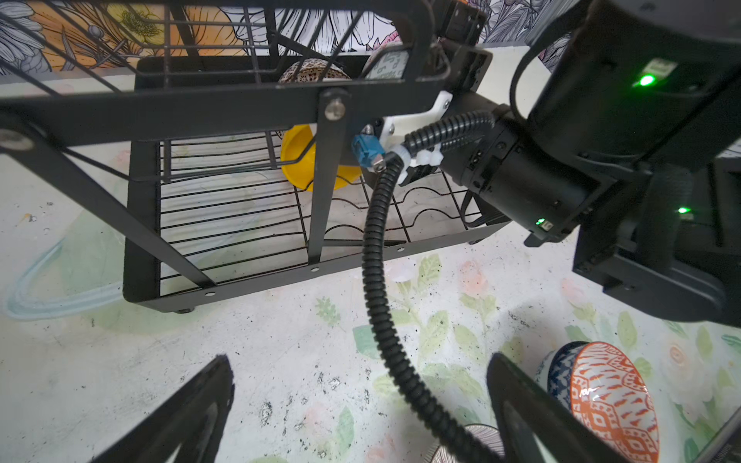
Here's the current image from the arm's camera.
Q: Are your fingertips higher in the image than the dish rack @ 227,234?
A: No.
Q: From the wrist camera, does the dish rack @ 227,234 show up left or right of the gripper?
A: Left.
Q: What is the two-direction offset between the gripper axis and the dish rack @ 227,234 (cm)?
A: 15.6 cm to the left, then 6.3 cm down.
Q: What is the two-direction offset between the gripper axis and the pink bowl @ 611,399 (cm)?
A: 28.2 cm to the right, then 20.7 cm down.
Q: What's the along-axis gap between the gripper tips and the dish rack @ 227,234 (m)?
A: 0.213 m.
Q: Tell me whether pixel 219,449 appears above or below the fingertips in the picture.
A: Below.
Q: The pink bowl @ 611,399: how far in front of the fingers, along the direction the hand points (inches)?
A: 4.4 in.
